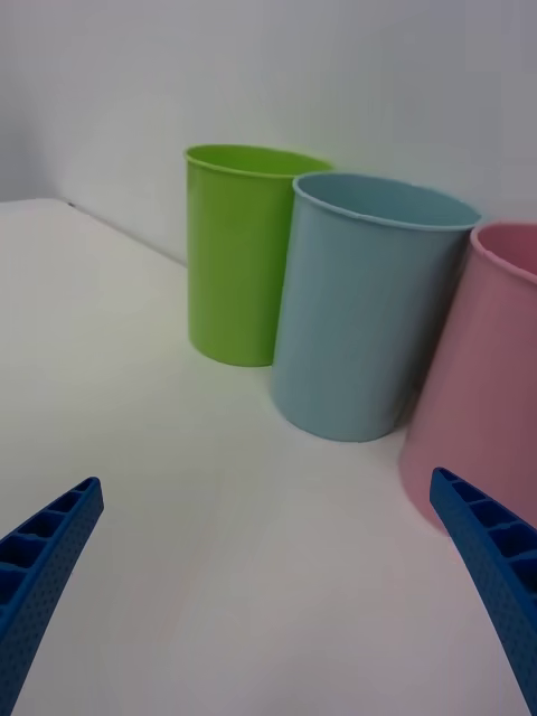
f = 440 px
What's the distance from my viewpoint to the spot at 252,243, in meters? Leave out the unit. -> 0.438
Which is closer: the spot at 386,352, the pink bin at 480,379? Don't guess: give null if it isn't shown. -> pink bin at 480,379
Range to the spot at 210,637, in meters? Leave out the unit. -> 0.276
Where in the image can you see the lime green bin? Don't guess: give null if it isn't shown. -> 242,251
